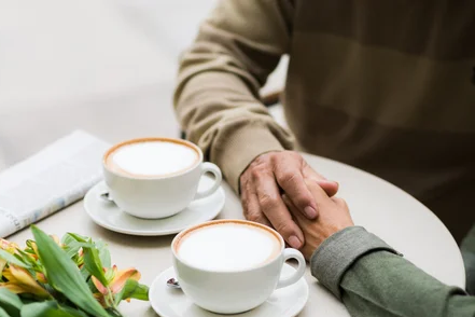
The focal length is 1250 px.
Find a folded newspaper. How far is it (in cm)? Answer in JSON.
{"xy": [14, 195], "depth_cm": 149.8}
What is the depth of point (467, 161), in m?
1.783
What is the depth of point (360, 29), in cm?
177.4
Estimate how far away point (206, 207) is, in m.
1.455
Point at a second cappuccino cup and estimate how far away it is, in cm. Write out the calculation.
Position in the image: (233, 264)
Opposite edges: (173, 263), (306, 266)
Size in pixels = sqrt((306 - 173)**2 + (266 - 263)**2) = 133 px
Physical size ~ 12.9 cm
Depth = focal length * physical size / size in pixels = 1250 * 12.9 / 133 = 121.2 cm
